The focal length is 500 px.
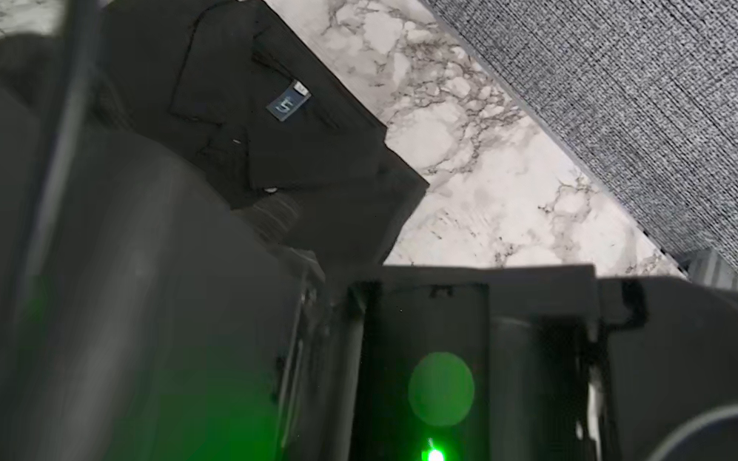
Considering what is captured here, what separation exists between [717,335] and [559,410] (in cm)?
3.1

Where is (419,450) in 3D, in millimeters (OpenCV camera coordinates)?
(10, 39, 93)

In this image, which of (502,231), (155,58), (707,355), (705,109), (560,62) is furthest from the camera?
(560,62)

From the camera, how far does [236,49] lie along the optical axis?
391mm

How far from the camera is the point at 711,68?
48.6cm

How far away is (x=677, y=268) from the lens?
1.803 feet

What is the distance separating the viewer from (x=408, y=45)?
503mm

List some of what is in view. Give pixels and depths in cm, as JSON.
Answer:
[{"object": "black folded collared shirt", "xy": [277, 117], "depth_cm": 39.3}]

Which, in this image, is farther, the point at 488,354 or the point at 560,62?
the point at 560,62

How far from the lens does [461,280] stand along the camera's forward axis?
0.340 feet

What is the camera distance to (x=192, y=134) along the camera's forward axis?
1.164 feet

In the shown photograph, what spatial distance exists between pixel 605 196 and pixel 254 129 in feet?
1.27

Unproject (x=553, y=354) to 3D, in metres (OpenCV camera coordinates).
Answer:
(0.036, 0.022, 0.095)

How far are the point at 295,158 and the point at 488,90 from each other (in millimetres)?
254

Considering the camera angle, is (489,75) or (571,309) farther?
(489,75)

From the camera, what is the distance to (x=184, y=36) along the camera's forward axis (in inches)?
15.02

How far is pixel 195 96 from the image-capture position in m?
0.36

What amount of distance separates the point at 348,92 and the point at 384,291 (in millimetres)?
337
